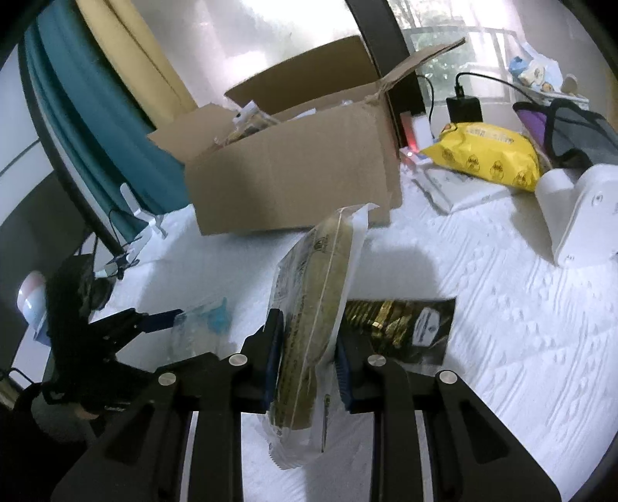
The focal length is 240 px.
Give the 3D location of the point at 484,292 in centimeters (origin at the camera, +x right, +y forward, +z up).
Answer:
(13.5, 14.2, -3.0)

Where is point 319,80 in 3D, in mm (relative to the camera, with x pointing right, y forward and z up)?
(23, 336, 300)

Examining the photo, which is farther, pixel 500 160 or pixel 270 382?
pixel 500 160

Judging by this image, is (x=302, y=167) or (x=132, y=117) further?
(x=132, y=117)

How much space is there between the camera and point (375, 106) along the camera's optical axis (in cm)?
17.9

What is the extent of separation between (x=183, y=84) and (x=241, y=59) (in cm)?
122.4

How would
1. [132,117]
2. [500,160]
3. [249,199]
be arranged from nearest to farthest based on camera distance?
1. [500,160]
2. [249,199]
3. [132,117]

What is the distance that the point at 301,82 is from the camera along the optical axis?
0.339 meters

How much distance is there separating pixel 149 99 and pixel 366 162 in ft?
1.395

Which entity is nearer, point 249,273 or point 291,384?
point 291,384

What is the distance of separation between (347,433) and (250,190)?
25.2 centimetres

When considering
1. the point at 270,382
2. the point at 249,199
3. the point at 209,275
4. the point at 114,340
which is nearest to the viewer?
the point at 270,382

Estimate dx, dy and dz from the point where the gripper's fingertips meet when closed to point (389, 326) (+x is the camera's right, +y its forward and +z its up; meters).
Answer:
(0.054, 0.016, -0.013)

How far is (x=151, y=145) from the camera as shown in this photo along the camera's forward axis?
404 millimetres

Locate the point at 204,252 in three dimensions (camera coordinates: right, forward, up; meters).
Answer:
(-0.162, 0.355, -0.001)

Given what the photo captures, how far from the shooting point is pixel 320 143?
209mm

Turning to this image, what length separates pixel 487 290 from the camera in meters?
0.140

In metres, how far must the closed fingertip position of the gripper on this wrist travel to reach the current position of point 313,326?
0.039

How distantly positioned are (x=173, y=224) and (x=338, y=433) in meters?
0.577

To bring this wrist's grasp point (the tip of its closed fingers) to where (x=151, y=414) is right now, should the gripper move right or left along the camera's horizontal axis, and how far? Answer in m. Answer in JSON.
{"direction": "left", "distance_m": 0.048}

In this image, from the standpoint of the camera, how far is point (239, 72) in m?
1.207

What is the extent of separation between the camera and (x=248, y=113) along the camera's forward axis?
28.0cm

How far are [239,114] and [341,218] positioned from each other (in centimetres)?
28.1

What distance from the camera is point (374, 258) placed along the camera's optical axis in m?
0.216

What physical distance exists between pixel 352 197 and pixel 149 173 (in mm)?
553

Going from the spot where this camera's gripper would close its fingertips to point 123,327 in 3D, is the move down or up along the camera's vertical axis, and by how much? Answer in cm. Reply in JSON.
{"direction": "down", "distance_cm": 3.1}

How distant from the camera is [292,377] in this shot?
0.087 meters
